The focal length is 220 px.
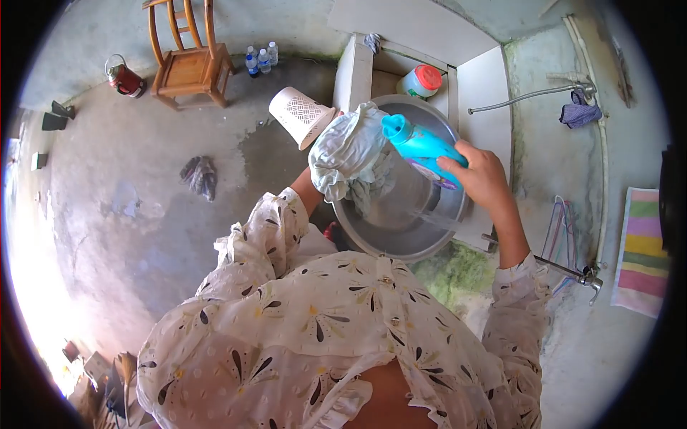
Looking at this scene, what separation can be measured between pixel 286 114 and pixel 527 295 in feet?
3.767

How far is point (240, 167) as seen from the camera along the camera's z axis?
3.835ft

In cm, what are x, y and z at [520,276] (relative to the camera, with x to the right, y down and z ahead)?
(27.9, 11.7, 24.6)

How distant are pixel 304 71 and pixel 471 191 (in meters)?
1.304

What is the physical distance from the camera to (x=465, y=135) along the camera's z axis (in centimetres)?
103.6

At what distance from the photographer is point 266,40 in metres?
0.994

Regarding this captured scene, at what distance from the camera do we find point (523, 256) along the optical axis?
0.812 feet

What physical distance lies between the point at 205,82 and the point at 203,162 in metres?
0.452

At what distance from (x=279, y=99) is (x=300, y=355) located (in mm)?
1125

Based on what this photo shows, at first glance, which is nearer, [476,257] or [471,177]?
[471,177]

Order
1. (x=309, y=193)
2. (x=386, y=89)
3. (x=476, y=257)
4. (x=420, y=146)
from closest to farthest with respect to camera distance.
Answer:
(x=420, y=146) → (x=309, y=193) → (x=476, y=257) → (x=386, y=89)

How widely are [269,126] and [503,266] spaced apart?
1273mm

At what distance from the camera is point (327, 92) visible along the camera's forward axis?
1.258 meters

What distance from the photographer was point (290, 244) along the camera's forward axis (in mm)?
355

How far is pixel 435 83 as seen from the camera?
0.954 metres

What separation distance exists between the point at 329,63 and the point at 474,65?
3.021ft

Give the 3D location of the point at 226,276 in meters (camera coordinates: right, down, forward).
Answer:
(-0.143, 0.093, 0.237)

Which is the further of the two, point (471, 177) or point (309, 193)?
point (309, 193)

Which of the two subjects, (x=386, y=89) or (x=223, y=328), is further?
(x=386, y=89)

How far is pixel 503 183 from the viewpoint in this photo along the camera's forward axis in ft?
0.835

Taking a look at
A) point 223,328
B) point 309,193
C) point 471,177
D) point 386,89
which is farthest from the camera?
point 386,89

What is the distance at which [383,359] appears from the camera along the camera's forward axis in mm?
149

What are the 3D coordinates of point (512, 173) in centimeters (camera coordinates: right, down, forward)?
(76.0, -12.6, 75.7)
